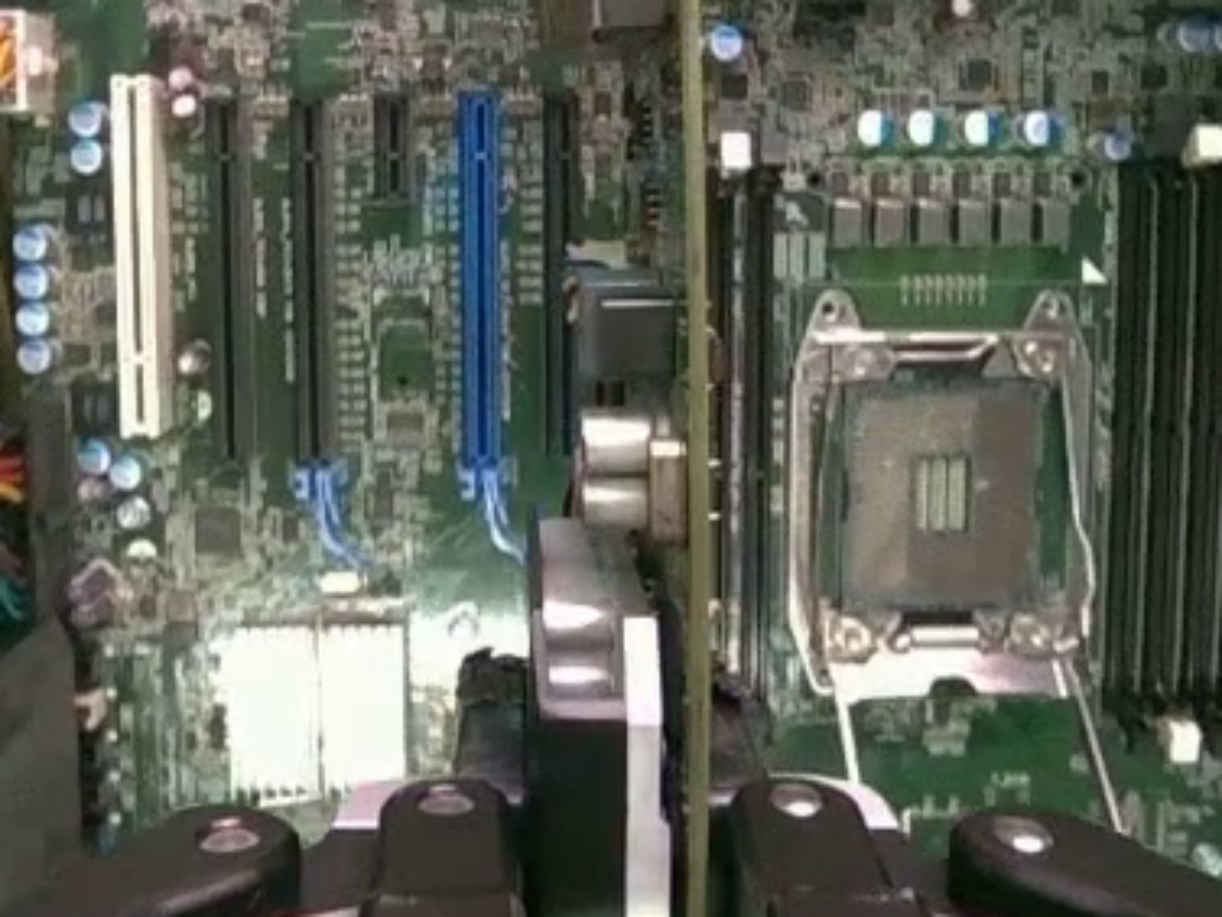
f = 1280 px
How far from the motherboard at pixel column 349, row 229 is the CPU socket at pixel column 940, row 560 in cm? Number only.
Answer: 17.0
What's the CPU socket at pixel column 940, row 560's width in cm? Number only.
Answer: 7.5
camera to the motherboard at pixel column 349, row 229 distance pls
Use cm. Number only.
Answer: 31.5
